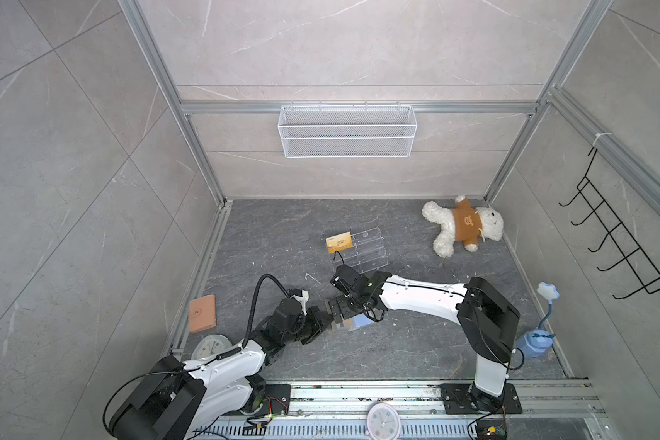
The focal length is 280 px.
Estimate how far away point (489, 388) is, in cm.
62.1
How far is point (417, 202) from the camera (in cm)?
122.8
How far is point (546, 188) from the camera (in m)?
0.944
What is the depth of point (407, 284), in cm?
58.7
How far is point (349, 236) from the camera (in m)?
0.979
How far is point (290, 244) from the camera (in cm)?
108.1
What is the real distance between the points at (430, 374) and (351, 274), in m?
0.387
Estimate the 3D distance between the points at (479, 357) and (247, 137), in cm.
98.2
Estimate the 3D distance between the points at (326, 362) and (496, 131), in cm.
98.0
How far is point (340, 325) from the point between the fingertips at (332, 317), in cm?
3.5
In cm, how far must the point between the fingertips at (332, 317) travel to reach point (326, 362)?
12.5
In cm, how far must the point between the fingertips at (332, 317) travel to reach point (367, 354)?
14.8
